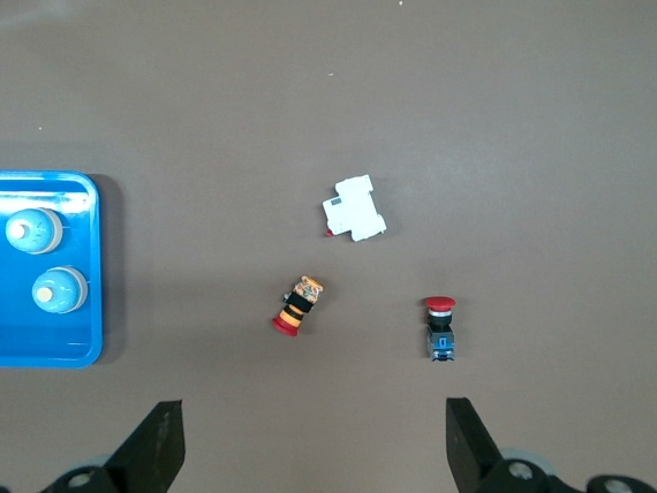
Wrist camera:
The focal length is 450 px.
distance camera the bells seen at (32, 233)
Answer: 59.0 cm.
Determine the distance from the spot at pixel (505, 274) to the bells seen at (32, 233).
Answer: 62.3 cm.
depth from camera for the spot at pixel (512, 359)
Answer: 59.1 cm.
From where this photo was taken, how far away is the spot at pixel (187, 359)?
Answer: 62.7 cm.
how far away is the spot at pixel (334, 300) from the spot at pixel (512, 359)
Answer: 25.2 cm.
